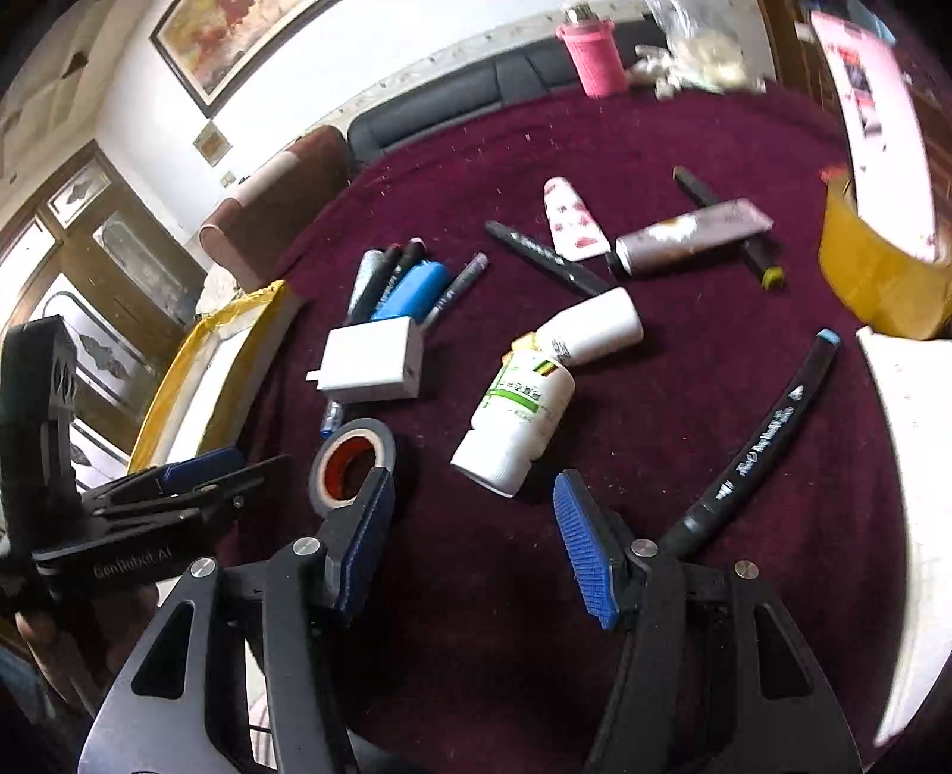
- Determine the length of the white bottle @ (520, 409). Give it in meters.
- 0.059 meters
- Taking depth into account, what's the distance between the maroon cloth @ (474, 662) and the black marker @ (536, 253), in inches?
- 9.3 inches
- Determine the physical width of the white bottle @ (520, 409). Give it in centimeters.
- 3.2 centimeters
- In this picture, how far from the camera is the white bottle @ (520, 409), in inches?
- 5.6 inches
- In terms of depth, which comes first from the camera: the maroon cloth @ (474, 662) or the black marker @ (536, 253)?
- The maroon cloth
